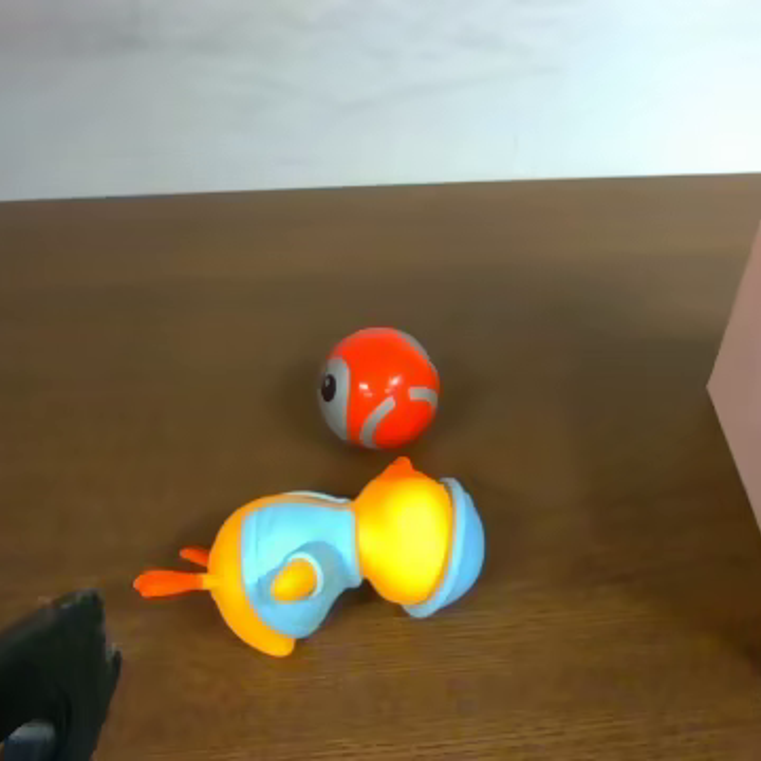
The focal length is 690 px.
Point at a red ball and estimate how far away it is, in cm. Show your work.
Location: (381, 377)
Edges: (379, 328), (379, 447)
Apparent span = 447 - 328 = 119 px
Actual span ≈ 5.5 cm
Distance from the camera = focal length * actual span / apparent span = 690 * 5.5 / 119 = 31.9 cm
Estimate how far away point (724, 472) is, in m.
0.334
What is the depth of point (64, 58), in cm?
53.0
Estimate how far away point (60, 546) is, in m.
0.297
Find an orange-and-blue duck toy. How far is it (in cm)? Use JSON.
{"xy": [305, 542], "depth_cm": 23.7}
